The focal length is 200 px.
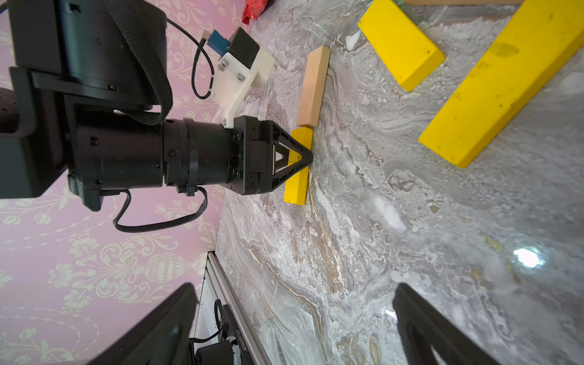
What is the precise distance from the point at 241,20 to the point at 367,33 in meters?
0.527

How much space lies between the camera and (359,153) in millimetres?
199

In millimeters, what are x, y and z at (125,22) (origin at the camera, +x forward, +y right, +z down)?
(120, -98, -86)

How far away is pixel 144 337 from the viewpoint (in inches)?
2.55

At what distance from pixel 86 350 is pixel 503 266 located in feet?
2.642

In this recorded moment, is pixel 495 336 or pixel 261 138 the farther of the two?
pixel 261 138

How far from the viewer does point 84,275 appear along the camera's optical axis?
476 millimetres

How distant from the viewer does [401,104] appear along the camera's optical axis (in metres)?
0.171

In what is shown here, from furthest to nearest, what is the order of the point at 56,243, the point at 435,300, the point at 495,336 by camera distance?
1. the point at 56,243
2. the point at 435,300
3. the point at 495,336

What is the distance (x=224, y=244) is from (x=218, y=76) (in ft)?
1.317

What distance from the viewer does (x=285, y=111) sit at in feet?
1.086

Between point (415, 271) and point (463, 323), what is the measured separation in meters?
0.034

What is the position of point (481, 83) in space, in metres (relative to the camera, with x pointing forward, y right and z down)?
(0.117, 0.108, -0.051)

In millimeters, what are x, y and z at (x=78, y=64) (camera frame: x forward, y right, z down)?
(122, -127, -63)

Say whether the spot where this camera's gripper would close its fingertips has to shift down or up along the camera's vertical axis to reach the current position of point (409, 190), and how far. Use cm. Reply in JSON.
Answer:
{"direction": "up", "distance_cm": 4.2}

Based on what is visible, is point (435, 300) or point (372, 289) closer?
point (435, 300)

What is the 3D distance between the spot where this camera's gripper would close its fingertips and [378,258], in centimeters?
10.4

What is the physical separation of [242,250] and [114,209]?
0.341 m

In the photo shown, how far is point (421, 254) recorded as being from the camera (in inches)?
5.69

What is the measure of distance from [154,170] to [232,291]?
349 mm

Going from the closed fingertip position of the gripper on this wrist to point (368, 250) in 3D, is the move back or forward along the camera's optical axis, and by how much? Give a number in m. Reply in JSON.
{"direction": "forward", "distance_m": 0.084}

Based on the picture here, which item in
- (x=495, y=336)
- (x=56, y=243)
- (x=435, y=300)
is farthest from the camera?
(x=56, y=243)

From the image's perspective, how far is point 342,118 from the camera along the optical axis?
0.737 ft

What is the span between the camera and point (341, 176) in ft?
0.706

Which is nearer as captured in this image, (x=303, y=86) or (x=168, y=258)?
(x=303, y=86)

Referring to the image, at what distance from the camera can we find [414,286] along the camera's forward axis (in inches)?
5.73

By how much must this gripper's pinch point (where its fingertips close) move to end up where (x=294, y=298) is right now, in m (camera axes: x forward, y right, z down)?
(0.158, 0.003, 0.087)
